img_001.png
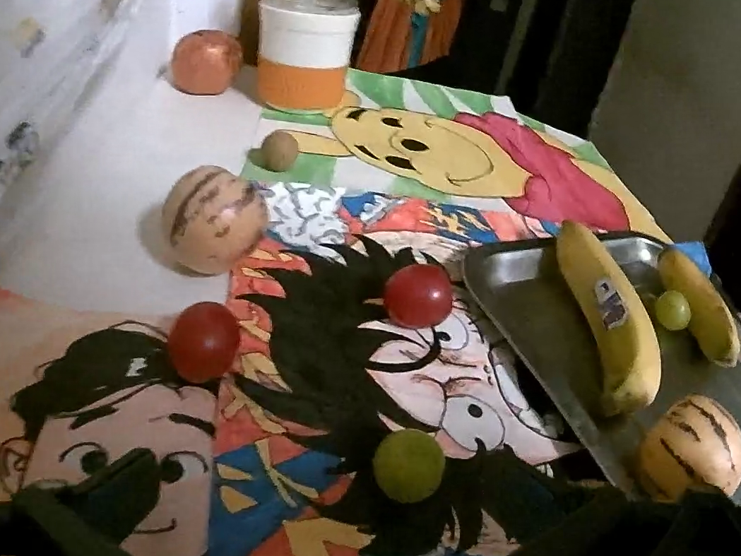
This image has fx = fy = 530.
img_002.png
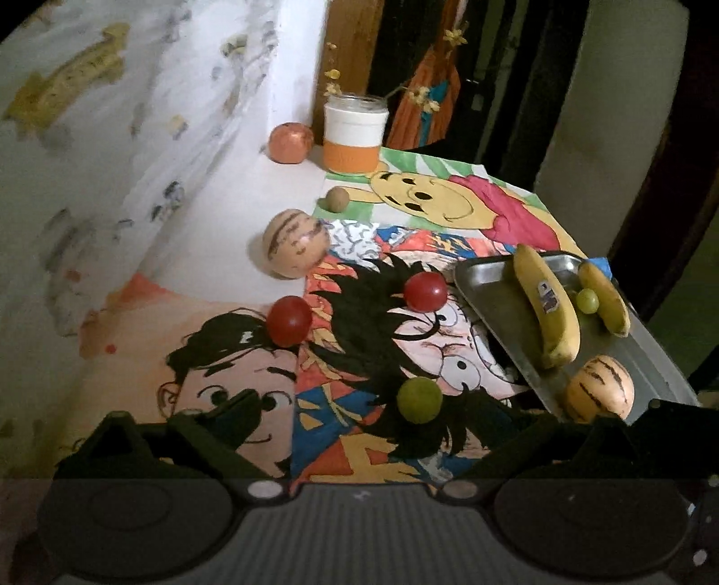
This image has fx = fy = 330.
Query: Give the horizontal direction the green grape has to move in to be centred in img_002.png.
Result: left
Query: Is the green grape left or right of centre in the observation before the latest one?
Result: right
